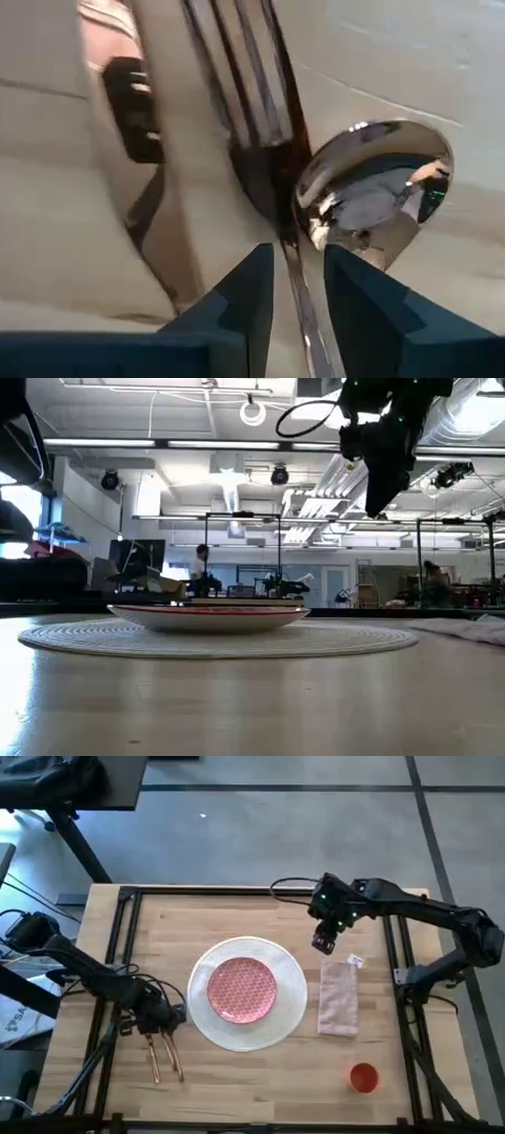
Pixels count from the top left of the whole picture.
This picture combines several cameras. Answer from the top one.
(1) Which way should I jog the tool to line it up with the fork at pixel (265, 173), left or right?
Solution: Left.
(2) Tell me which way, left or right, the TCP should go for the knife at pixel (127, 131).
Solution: Left.
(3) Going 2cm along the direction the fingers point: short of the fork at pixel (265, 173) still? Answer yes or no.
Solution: No.
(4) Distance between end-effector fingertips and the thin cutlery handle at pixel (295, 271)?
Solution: 19mm.
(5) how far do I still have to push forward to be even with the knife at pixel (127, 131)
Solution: 5mm.
